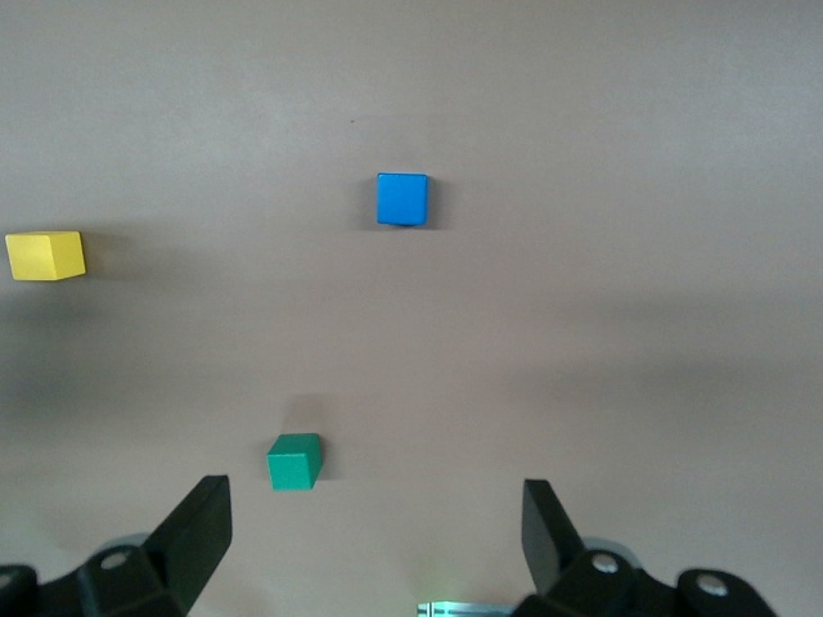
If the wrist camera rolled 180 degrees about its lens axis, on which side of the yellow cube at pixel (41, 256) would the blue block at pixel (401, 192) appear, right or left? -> left
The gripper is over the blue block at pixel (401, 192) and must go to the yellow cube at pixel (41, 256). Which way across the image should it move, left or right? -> left
